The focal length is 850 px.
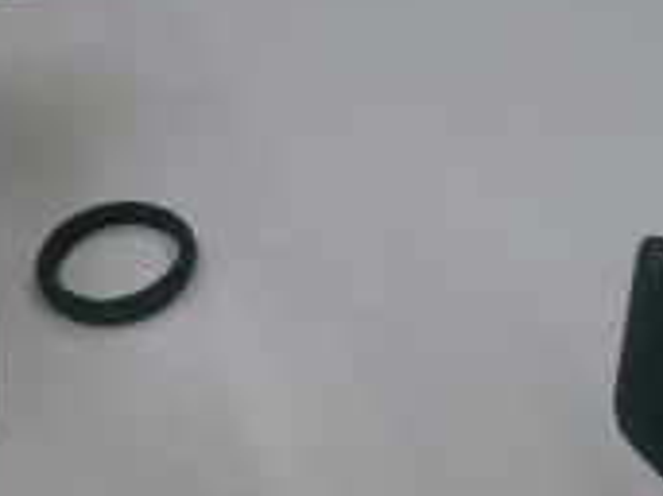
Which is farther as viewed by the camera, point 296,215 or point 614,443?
point 296,215

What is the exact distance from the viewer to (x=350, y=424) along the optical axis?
218 millimetres

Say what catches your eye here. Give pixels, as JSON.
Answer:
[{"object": "ring", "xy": [114, 265]}]

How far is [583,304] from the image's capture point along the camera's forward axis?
0.831ft

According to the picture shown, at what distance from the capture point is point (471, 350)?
23.8 centimetres

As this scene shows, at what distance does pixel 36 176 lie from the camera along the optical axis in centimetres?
28.1

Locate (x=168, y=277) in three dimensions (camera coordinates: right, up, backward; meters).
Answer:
(-0.048, -0.008, -0.244)

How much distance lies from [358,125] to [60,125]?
11.0 centimetres

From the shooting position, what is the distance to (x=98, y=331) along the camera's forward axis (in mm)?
233

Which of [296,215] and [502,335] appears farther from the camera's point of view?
[296,215]

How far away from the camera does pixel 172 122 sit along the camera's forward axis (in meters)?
0.307

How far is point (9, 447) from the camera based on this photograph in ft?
0.672

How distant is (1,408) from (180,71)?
6.51 inches

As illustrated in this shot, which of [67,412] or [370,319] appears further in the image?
[370,319]

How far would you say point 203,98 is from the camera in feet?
1.044

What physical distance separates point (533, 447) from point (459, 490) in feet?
0.076

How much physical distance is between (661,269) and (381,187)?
0.627 feet

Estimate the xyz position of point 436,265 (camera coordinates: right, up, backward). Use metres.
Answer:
(0.030, -0.005, -0.261)
